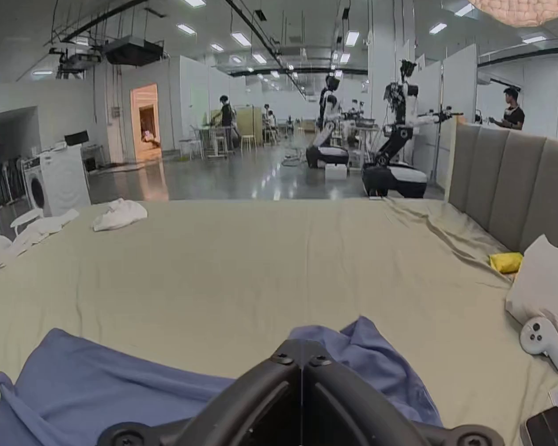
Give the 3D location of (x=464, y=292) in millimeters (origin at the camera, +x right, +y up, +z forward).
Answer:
(383, -144, 412)

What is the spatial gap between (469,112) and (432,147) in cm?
119.7

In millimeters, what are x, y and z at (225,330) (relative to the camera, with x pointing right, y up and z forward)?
(-93, -178, 389)

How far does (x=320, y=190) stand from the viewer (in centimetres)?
294.7

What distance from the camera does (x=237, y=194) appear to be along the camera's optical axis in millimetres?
3069

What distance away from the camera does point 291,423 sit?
0.243 ft

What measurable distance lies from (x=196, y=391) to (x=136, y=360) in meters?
0.120

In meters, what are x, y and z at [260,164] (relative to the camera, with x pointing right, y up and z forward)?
(-0.357, 1.092, 4.617)

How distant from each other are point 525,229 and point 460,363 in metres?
0.477

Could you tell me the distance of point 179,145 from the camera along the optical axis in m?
6.445

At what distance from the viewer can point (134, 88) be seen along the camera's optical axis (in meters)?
5.923

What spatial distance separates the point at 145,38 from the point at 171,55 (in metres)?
0.987

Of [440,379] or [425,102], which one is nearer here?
[440,379]

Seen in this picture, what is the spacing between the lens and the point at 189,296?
0.473m

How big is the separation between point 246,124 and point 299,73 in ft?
6.693

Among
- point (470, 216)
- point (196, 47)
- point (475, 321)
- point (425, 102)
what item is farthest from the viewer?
point (196, 47)

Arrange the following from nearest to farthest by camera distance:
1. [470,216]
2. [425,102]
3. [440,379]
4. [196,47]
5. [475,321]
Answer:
[440,379] < [475,321] < [470,216] < [425,102] < [196,47]

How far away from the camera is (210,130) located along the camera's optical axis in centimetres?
604.9

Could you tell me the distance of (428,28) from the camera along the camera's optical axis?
4475mm

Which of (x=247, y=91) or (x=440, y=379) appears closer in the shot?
(x=440, y=379)

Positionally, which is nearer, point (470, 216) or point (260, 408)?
point (260, 408)

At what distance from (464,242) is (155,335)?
31.00 inches

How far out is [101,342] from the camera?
0.344m
